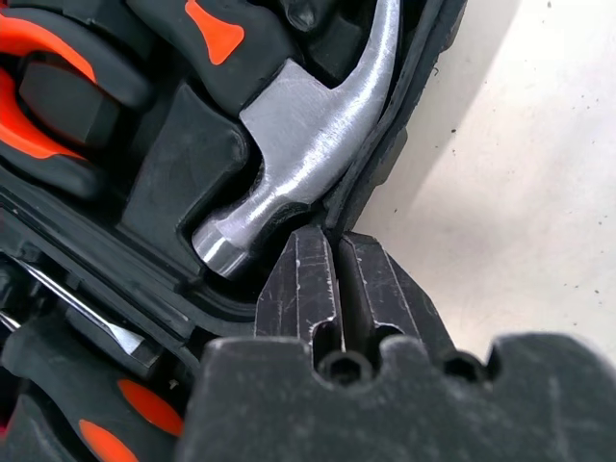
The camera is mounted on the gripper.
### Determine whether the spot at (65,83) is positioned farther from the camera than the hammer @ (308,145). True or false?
true

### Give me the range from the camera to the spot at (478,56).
approximately 11.7 centimeters

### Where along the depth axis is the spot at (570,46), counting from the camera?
approximately 11.0 centimeters

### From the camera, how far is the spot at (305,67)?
approximately 11.1 centimeters

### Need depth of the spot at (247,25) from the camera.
approximately 10.9 centimeters

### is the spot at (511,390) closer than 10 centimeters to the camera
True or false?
true

